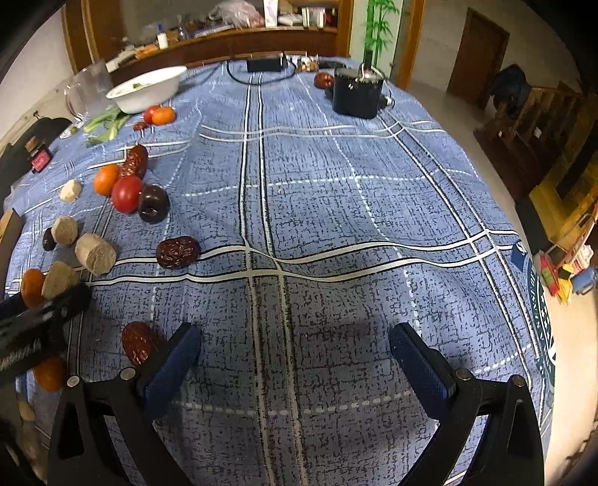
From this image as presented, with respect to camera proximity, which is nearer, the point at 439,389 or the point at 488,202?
the point at 439,389

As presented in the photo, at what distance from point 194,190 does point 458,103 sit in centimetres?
445.0

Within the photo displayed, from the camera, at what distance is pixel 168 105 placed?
0.883ft

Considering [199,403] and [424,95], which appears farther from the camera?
[424,95]

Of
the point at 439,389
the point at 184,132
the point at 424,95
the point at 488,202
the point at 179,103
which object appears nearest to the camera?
the point at 439,389

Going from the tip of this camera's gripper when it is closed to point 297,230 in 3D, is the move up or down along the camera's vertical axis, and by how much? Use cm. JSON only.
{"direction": "up", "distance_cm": 5.3}

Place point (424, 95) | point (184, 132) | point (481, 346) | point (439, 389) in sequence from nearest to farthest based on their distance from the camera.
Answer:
point (439, 389), point (481, 346), point (184, 132), point (424, 95)

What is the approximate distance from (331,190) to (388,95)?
0.213m

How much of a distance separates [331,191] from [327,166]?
30 millimetres

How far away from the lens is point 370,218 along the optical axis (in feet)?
0.485

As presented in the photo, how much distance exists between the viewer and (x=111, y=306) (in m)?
0.114

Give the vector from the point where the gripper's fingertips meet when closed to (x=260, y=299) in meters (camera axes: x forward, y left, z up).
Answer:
(-0.017, 0.019, 0.016)

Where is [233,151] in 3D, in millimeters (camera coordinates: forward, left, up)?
(190, 57, 98)

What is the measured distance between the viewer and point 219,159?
18.2 cm

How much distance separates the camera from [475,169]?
177 mm

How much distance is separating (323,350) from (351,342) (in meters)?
0.015

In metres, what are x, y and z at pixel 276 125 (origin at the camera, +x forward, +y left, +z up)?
(0.212, 0.020, 0.139)

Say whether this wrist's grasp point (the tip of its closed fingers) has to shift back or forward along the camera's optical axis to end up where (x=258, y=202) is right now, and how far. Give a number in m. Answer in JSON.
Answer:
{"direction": "forward", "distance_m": 0.025}

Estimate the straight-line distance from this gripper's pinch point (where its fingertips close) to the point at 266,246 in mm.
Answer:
47

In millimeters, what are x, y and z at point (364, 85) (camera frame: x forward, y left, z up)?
(185, -73, 183)

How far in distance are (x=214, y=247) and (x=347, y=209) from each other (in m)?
0.090

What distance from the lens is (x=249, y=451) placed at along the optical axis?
0.078m

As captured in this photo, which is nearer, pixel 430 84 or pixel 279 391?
pixel 279 391

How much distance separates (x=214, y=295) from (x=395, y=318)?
0.099 meters

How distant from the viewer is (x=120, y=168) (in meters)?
0.160

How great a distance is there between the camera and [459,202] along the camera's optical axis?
14.3cm

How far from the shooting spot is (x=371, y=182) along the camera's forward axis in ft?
0.539
